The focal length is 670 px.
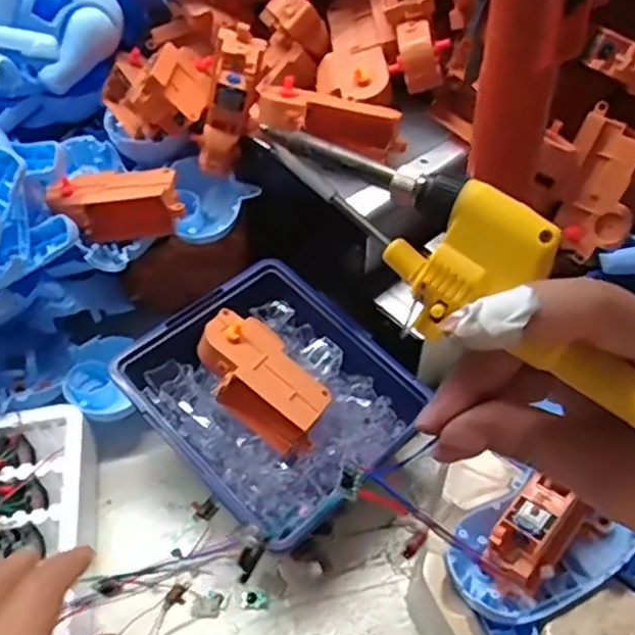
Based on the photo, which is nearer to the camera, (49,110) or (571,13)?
(571,13)

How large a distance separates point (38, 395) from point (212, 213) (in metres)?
0.18

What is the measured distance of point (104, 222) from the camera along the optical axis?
46.0cm

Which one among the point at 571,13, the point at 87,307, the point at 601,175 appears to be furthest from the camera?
the point at 87,307

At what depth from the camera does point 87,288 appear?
1.658 ft

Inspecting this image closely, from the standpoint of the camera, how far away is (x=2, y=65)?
424 millimetres

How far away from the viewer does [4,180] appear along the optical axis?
1.365ft

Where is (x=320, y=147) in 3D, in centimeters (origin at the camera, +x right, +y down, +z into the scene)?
(0.1, -6.0, 23.9)

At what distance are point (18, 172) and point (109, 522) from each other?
227mm

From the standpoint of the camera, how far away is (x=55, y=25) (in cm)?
48.2

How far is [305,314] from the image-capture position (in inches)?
18.62

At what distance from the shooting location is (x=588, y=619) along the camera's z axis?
34.9cm

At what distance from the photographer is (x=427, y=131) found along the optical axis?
0.47 meters

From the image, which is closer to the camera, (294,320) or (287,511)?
(287,511)

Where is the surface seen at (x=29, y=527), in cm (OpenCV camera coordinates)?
(-17.3, 12.6, 40.4)

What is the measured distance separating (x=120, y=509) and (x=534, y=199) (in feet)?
1.16

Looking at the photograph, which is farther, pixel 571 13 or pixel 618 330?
pixel 571 13

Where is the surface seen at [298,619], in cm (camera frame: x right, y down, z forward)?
(-1.1, 17.5, 38.9)

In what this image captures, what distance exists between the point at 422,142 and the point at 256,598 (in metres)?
0.32

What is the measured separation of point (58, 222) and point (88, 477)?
16.6 centimetres

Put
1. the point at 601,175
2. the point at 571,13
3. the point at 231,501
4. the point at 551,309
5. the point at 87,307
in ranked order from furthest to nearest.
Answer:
the point at 87,307
the point at 601,175
the point at 231,501
the point at 571,13
the point at 551,309

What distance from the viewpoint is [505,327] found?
0.20 meters

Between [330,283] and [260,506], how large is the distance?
19.7 centimetres
